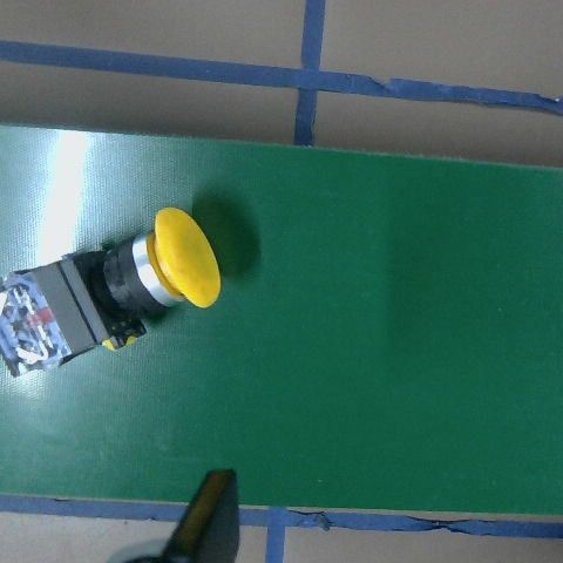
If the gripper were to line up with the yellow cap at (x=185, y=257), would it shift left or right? Left
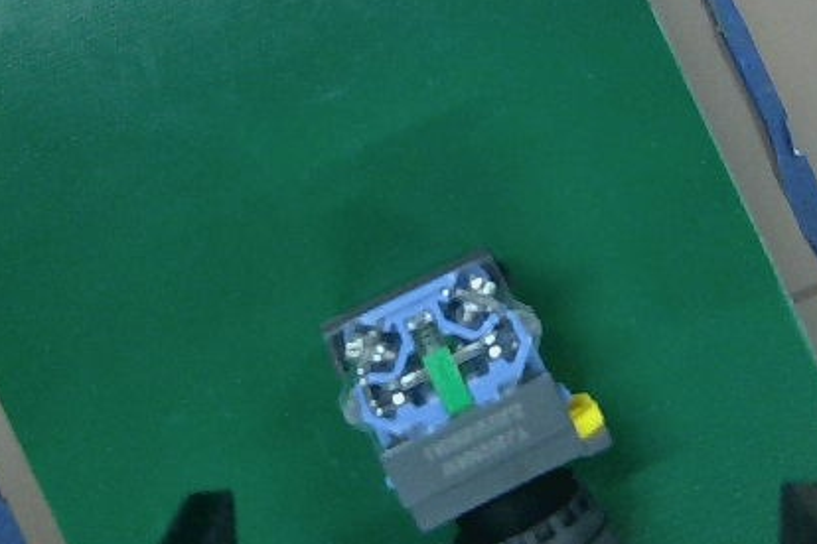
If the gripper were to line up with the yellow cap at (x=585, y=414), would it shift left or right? Right
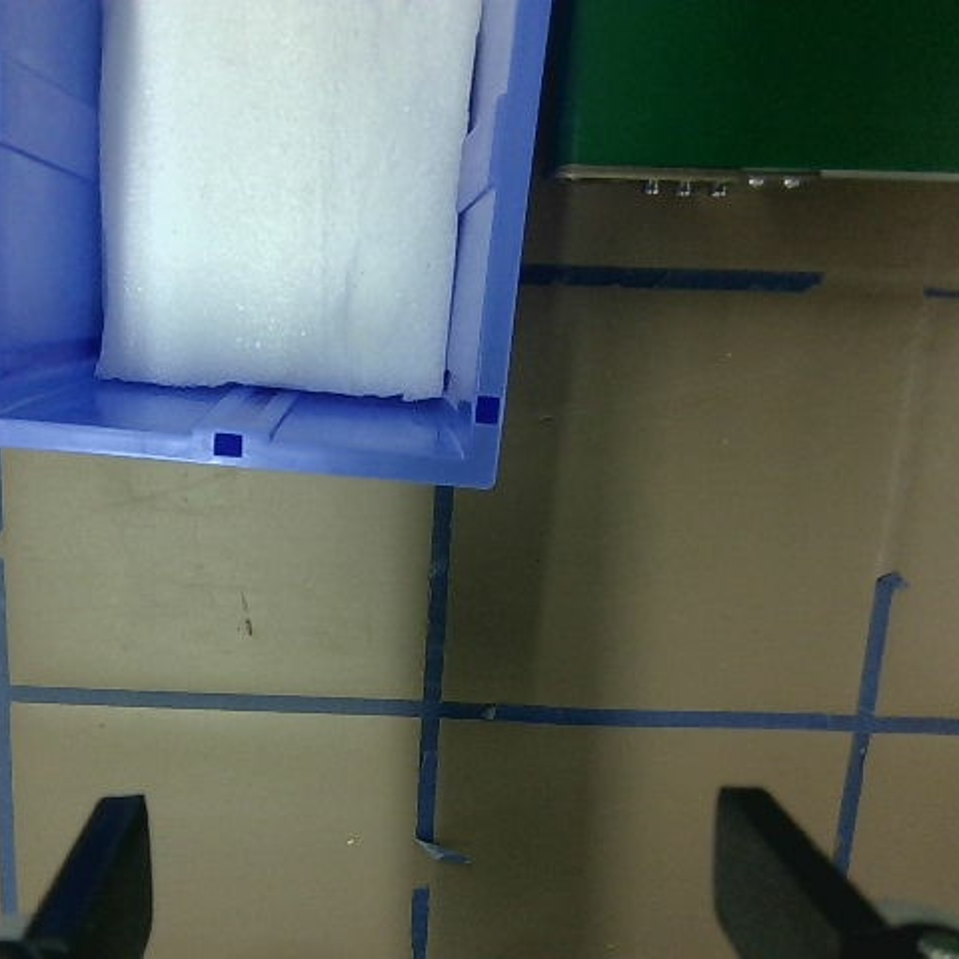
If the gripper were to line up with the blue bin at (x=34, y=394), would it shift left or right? Left
